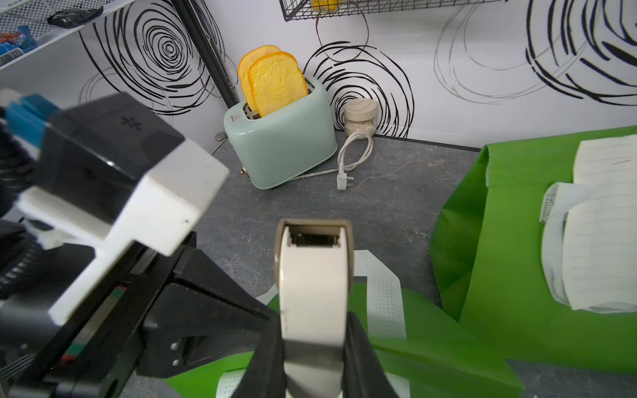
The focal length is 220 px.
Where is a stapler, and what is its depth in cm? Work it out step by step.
Location: (313, 273)
Edge pixels: (279, 308), (347, 308)
Apparent size = 347 - 279 = 68 px
Real size: about 2.2 cm
Depth = focal length * real size / apparent size = 220 * 2.2 / 68 = 7.1 cm
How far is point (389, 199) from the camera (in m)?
0.457
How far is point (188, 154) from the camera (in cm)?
8.3
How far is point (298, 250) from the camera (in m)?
0.072
